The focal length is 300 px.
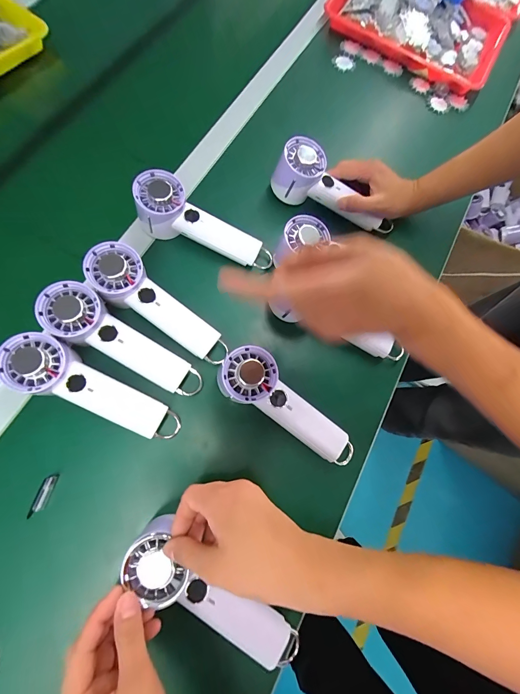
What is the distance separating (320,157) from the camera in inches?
16.97

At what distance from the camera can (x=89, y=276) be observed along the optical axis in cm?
34.8

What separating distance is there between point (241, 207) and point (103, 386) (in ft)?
1.363

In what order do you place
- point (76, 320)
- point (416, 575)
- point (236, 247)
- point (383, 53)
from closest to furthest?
point (416, 575) < point (76, 320) < point (236, 247) < point (383, 53)

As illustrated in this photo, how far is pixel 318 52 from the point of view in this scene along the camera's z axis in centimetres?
58.0

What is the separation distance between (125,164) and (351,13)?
0.670 m

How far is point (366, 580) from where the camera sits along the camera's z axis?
0.220 meters

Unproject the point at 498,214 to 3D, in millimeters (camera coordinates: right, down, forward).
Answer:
(845, -469, 1066)

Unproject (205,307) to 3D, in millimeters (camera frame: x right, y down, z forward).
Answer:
(-72, -52, 398)

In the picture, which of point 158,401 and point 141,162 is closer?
point 158,401

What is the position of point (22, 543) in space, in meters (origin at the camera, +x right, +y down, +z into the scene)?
(-0.275, 0.227, 0.347)

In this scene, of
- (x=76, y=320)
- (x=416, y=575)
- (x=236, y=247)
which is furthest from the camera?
(x=236, y=247)

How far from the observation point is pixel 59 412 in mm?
368

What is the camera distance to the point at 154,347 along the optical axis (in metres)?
0.377

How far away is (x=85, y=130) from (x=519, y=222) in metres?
1.342

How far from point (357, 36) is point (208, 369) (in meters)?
0.702

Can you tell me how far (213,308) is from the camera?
1.309 feet

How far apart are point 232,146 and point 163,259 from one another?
10.00 inches

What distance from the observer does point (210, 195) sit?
0.511 m

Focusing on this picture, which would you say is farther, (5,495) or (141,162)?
(141,162)

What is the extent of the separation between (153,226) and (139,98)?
0.488 m

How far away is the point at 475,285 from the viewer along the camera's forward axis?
1184 mm

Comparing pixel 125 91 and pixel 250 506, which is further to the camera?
pixel 125 91
